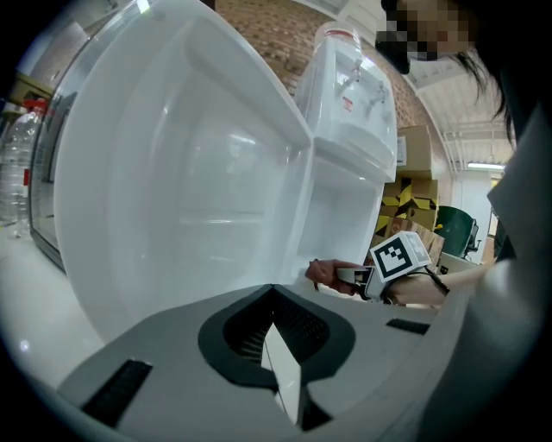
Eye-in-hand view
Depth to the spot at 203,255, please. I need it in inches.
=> That's 5.3 in.
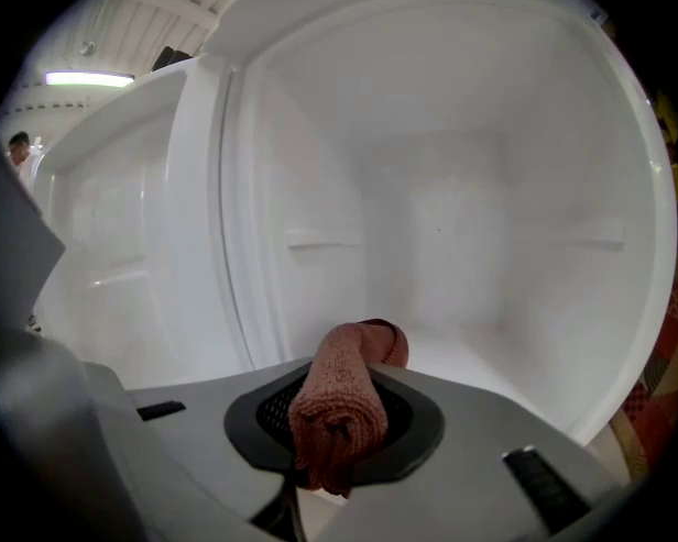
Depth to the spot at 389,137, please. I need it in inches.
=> That's 7.2 in.
